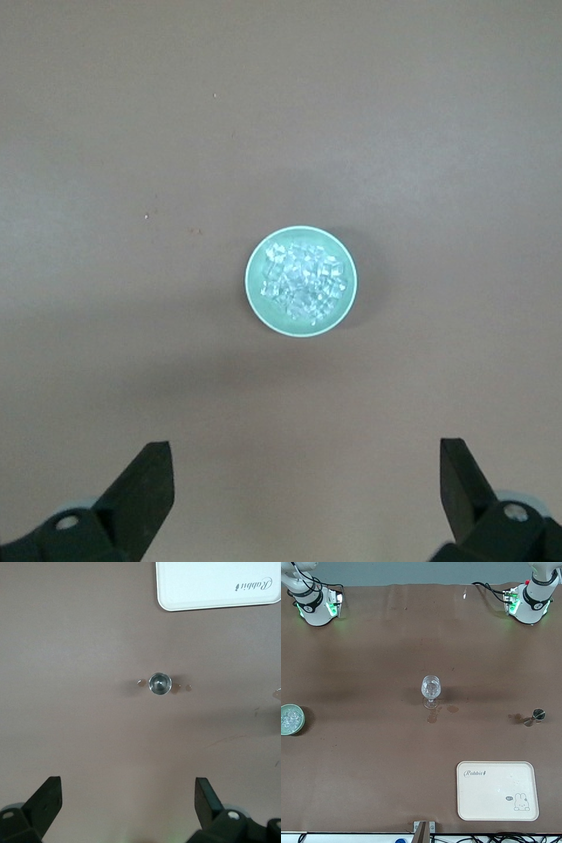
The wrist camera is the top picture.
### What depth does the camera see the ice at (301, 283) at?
about 57.1 cm

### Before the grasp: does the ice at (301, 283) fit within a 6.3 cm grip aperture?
no

